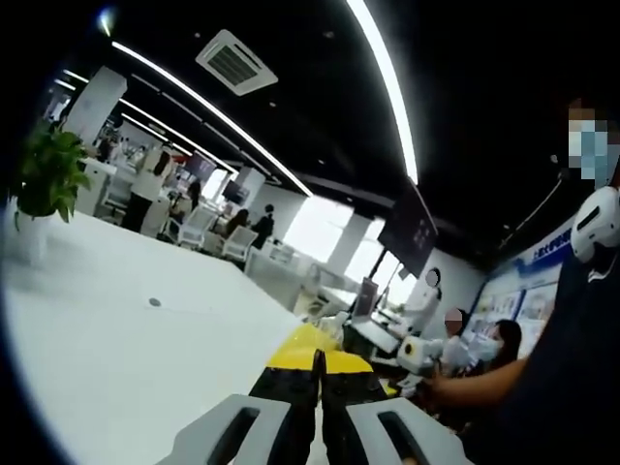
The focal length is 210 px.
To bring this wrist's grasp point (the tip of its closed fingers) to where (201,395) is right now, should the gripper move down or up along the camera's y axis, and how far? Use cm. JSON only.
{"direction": "down", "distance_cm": 22.0}

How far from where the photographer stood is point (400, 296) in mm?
3783

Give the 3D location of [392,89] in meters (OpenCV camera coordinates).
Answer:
(0.558, -1.245, 1.136)

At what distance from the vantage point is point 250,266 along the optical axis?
1.280 metres

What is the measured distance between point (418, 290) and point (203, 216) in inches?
153.53

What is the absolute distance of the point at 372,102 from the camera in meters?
1.812

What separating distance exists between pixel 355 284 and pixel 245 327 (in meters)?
3.734

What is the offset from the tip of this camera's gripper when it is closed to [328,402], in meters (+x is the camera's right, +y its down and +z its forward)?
(0.006, 0.004, -0.065)

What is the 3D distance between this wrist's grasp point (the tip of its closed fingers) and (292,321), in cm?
84.0

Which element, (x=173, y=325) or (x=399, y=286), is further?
(x=399, y=286)

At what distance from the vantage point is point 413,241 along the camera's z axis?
1026 mm

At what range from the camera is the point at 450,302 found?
335.8cm

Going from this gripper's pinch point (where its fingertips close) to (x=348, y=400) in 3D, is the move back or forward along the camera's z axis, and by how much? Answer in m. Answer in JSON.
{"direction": "back", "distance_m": 0.066}

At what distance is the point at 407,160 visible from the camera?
1.925 m

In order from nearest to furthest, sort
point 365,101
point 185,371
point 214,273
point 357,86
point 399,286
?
point 185,371, point 214,273, point 357,86, point 365,101, point 399,286

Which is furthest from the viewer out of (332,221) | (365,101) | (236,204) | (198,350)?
(332,221)

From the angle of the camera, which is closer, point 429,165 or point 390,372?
point 390,372

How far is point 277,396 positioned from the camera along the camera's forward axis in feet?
0.199

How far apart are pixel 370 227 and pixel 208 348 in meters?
4.480

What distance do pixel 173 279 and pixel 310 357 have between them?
73.1 cm

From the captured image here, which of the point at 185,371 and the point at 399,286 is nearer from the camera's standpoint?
the point at 185,371

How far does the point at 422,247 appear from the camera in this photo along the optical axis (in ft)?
3.689

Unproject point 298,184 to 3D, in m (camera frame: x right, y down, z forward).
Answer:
(-0.525, -1.626, 4.808)

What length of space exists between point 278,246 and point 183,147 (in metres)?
4.382

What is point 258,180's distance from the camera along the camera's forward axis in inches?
209.90

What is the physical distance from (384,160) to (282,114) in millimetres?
1754

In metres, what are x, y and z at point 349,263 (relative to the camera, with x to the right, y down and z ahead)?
(0.641, 0.285, 4.528)
